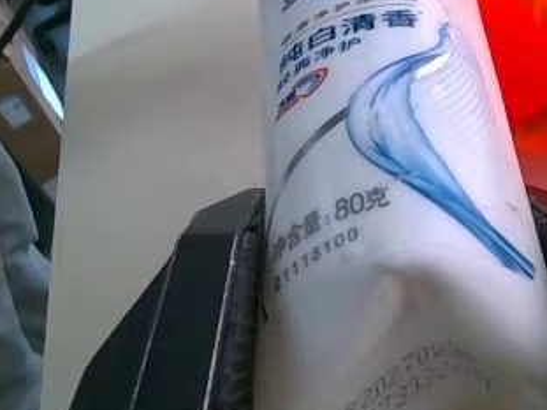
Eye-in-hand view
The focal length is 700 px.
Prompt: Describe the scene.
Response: A white tube with Chinese text and a blue swirling design fills the right side of the view, with a black gripper part next to it. A plain pale surface lies behind them, and something bright red shows at the right edge. The left edge shows a cluttered background with something brown and some grey fabric.

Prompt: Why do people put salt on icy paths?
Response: Salt lowers the freezing point of water, which helps the ice melt.

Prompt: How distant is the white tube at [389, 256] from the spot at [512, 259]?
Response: Straight line: 13 millimeters.

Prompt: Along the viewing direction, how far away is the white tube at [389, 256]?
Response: Maybe 66 millimeters.

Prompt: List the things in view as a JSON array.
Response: ["white tube", "black gripper part", "pale flat surface", "bright red object", "brown object", "grey fabric"]

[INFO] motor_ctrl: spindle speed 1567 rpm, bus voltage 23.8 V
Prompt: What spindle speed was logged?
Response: The logged spindle speed was 1567 rpm.

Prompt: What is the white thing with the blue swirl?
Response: It is a white tube of a personal care product with Chinese text on it.

